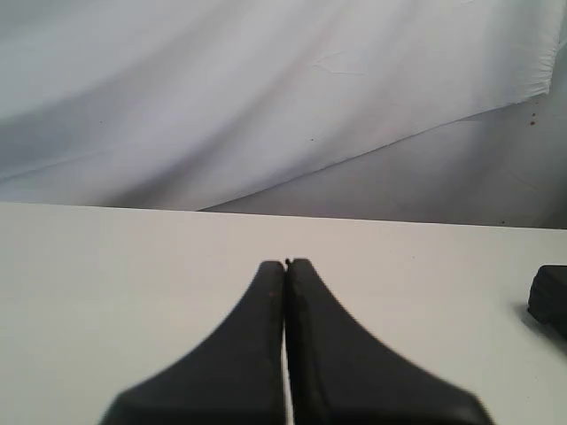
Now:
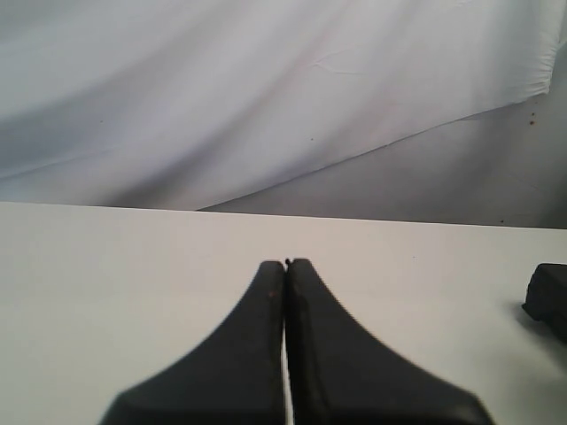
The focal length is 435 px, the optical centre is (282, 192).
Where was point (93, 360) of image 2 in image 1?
[93, 362]
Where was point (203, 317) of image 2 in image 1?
[204, 318]
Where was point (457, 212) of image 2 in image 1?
[458, 212]
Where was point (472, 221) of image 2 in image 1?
[473, 222]
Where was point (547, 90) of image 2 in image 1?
[547, 91]
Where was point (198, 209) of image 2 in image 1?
[198, 209]
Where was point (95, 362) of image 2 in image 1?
[95, 364]
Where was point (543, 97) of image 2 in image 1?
[544, 98]
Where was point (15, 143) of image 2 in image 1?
[14, 144]
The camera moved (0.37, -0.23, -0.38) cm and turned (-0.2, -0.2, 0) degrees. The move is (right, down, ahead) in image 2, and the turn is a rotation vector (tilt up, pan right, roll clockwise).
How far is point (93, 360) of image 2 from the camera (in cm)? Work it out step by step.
In image 1: (93, 362)
Lens distortion: small
With the camera's turn undone = (93, 362) rotated by (0.2, 0.2, 0) degrees = (95, 360)
Disparity in x = 95 - 93 = 2 px, too small to triangulate
Depth ~ 41.0 cm
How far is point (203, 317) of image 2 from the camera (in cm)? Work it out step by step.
In image 1: (204, 318)
Lens distortion: small
With the camera's turn undone = (204, 318) rotated by (0.2, 0.2, 0) degrees = (206, 316)
Disparity in x = 206 - 203 = 3 px, too small to triangulate
Depth ~ 47.9 cm
